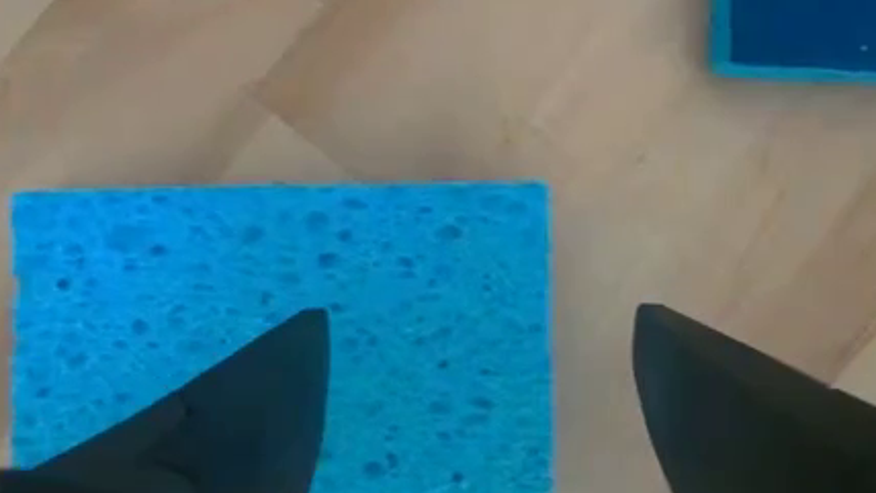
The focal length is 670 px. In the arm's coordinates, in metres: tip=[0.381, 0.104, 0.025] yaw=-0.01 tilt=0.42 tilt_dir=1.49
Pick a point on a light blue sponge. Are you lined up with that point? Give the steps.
Light blue sponge: pixel (164, 271)
Going straight down, the gripper lands at: (476, 324)
Offset right in the image ≈ -0.060 m
Offset up in the image ≈ 0.010 m
Image right, in the arm's axes = (cos(yaw), sin(yaw)) = (cos(-0.01), sin(-0.01)) = (1.000, -0.010)
Image up, in the arm's axes = (-sin(yaw), cos(yaw)) = (0.010, 1.000)
Move = offset right × image right + offset up × image up = -0.060 × (1.000, -0.010) + 0.010 × (0.010, 1.000) = (-0.060, 0.011) m
Target = tip + move = (0.381, 0.104) + (-0.060, 0.011) = (0.321, 0.115) m
Length of the move = √((-0.060)² + 0.011²) = 0.061 m
Lined up (within 0.02 m)? 0.061 ≥ 0.02, so no
